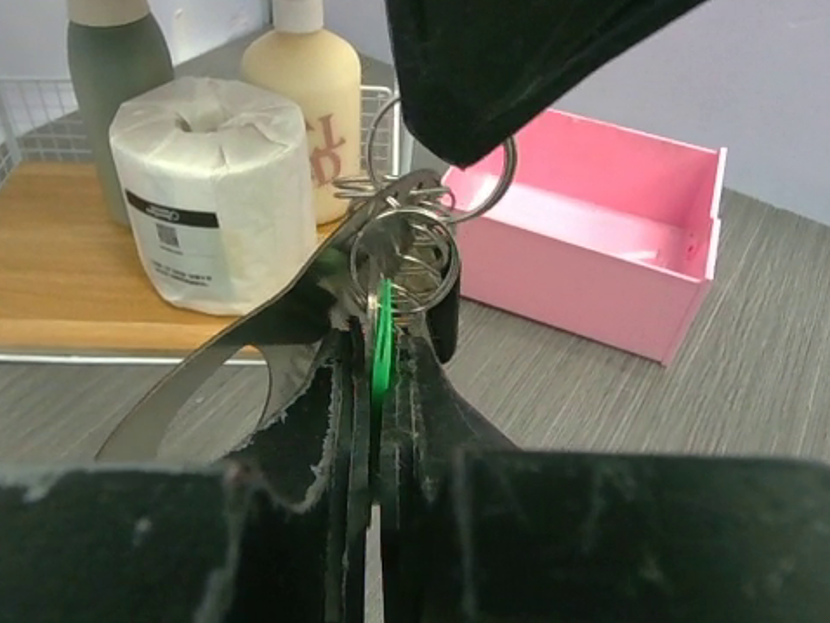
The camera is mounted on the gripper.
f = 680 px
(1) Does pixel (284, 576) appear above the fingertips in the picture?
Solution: No.
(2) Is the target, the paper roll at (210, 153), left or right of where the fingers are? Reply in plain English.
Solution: That's left.
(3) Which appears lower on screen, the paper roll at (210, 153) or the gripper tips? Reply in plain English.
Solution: In the frame, the gripper tips appear lower than the paper roll at (210, 153).
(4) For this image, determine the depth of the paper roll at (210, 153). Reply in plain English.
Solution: 35.0 centimeters or so.
